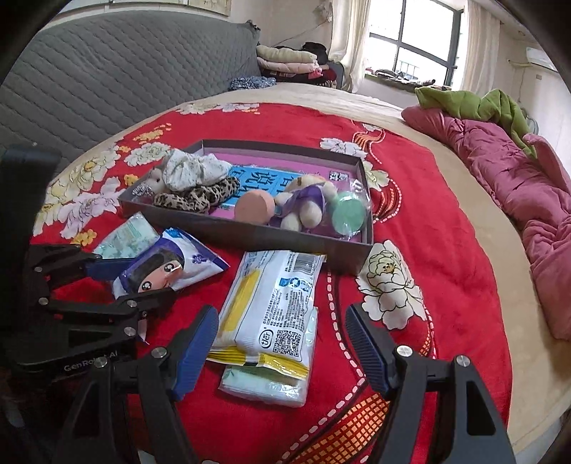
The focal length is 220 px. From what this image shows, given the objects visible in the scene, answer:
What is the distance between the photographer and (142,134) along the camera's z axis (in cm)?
44.1

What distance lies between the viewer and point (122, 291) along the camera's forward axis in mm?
142

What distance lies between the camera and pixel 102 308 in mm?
91

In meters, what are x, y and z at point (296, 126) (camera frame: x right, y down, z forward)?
(0.034, -0.311, 0.489)

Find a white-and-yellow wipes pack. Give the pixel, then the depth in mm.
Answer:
(271, 307), 139 mm

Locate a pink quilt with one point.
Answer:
(518, 178)

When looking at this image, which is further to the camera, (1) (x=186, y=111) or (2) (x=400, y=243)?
(1) (x=186, y=111)

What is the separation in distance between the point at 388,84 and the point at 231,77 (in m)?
2.024

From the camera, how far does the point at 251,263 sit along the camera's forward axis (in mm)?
189

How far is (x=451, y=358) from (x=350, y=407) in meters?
0.113

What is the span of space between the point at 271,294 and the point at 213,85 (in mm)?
1304

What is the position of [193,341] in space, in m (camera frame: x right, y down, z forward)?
(-0.039, 0.040, 0.084)

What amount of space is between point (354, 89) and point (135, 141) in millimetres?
2382

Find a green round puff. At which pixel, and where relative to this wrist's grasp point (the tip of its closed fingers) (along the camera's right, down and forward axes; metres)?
(348,214), offset (0.063, -0.071, 0.080)

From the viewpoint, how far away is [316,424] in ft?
0.365

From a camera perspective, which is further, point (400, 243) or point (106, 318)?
point (400, 243)

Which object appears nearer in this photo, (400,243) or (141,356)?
(141,356)

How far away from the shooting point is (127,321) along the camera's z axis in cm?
10.1

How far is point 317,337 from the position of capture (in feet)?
0.534

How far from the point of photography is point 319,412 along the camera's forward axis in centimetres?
11.8
